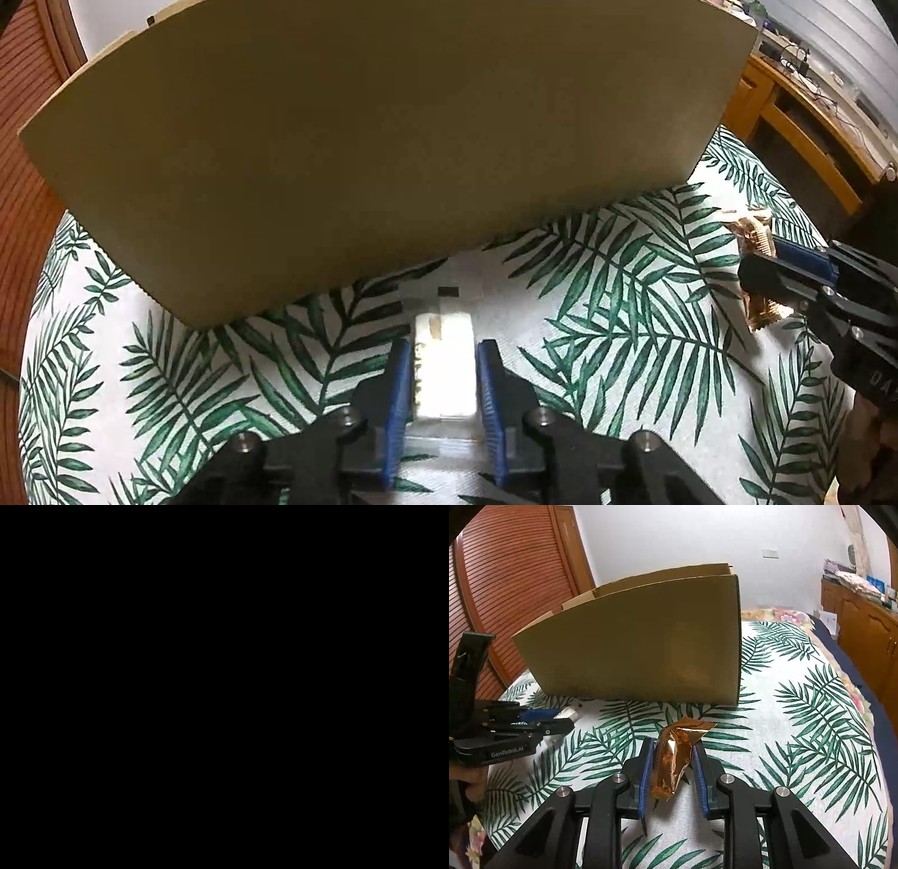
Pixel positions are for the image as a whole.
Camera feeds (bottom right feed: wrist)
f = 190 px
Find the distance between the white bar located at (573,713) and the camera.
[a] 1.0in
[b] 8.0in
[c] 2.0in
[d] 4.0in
[b]
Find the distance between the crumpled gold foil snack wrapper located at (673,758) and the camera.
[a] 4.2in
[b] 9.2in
[a]
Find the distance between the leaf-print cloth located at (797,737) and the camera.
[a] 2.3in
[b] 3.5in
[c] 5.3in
[c]
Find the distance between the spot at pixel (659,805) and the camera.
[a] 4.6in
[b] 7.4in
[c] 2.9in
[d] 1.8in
[a]
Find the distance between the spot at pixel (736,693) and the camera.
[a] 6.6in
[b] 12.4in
[a]
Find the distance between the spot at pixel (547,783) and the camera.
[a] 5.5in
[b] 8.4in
[a]
